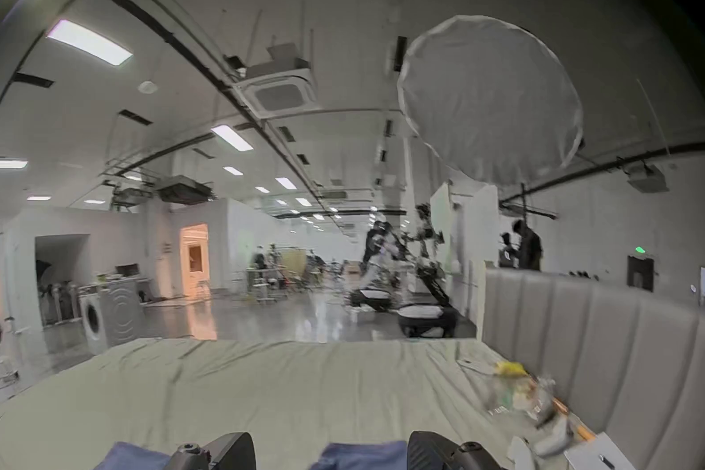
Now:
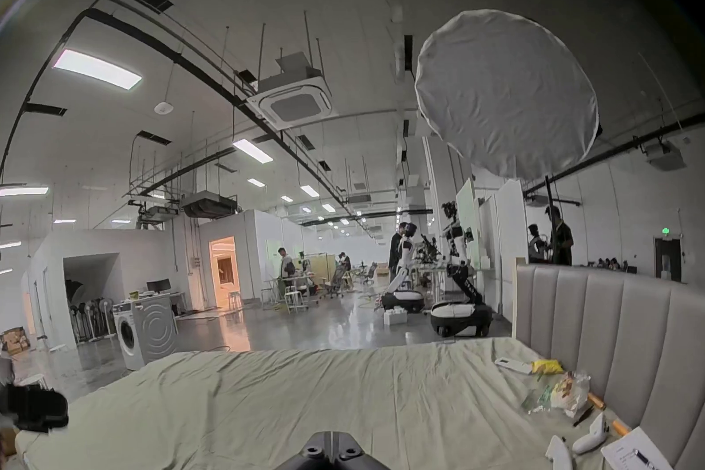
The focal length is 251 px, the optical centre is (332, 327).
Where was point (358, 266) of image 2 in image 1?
[329, 262]
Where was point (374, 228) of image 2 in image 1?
[347, 226]
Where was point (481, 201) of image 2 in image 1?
[456, 206]
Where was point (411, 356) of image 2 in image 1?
[375, 352]
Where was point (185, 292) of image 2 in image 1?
[154, 279]
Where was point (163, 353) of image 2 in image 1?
[127, 338]
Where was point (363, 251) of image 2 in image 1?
[334, 248]
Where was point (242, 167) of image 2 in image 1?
[220, 154]
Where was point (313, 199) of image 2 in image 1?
[288, 192]
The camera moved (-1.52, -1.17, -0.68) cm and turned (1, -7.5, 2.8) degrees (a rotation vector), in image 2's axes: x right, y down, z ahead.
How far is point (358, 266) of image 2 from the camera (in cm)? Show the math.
Match in image 1: (329, 262)
Lens distortion: small
Corrected for the turn = (329, 262) rotated by (-1, 7.5, -2.8) degrees = (359, 266)
Shift in x = 359 − 358 = 1 px, too small to triangulate
Estimated depth ≈ 735.0 cm
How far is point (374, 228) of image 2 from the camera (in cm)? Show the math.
Match in image 1: (347, 226)
Lens distortion: small
Corrected for the turn = (347, 226) rotated by (-1, 7.5, -2.8) degrees = (375, 228)
Shift in x = 375 − 374 = 1 px, too small to triangulate
Estimated depth ≈ 739.2 cm
